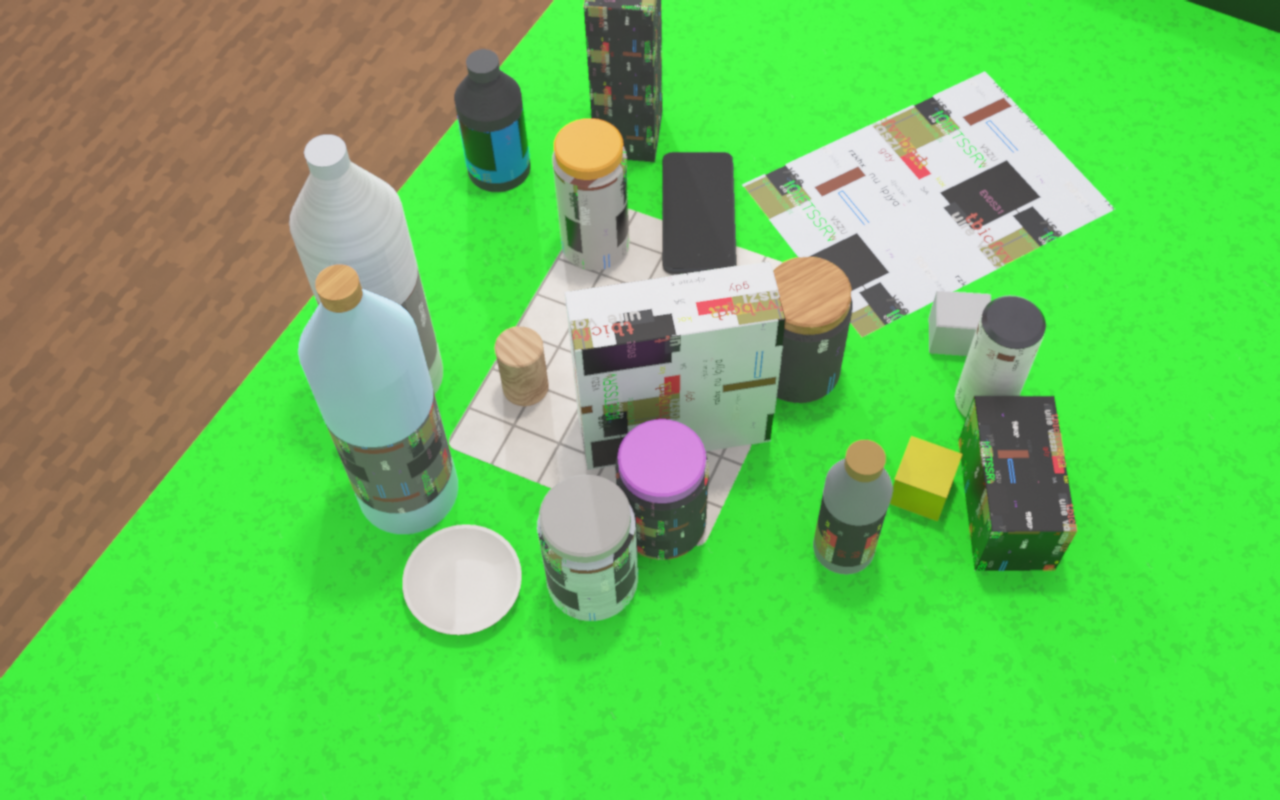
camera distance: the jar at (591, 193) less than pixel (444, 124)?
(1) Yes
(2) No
(1) Yes
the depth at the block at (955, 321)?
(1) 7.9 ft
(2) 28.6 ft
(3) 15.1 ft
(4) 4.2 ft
(4) 4.2 ft
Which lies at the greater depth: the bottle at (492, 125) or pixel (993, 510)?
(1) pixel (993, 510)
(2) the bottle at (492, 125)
(2) the bottle at (492, 125)
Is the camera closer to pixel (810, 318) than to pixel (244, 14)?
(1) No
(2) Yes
(2) Yes
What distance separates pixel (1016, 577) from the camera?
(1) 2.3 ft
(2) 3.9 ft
(2) 3.9 ft
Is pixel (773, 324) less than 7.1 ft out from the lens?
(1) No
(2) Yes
(2) Yes
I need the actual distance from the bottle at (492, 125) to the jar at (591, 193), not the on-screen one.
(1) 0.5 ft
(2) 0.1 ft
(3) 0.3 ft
(1) 0.5 ft
